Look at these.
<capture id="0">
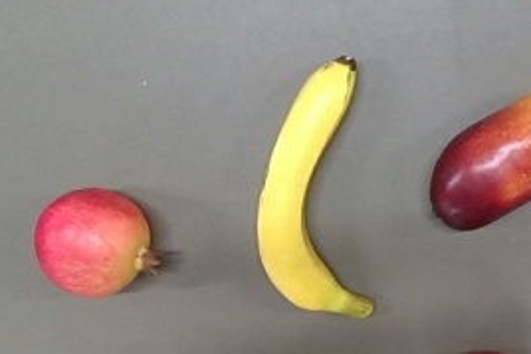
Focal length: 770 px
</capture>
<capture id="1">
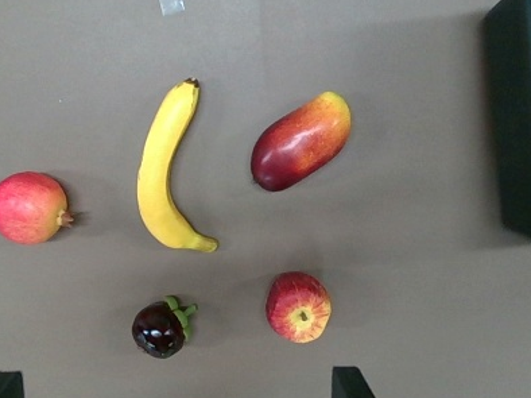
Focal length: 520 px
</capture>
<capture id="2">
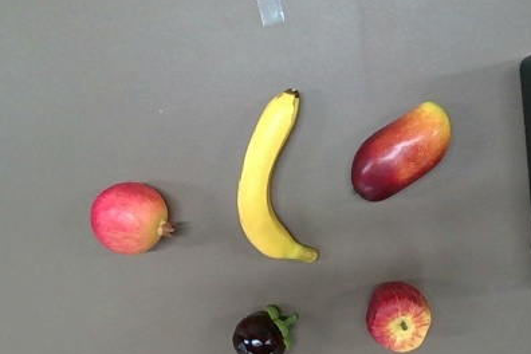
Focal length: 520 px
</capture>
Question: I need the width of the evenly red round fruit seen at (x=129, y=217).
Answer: 79 mm.

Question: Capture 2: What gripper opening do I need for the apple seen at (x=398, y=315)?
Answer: 68 mm.

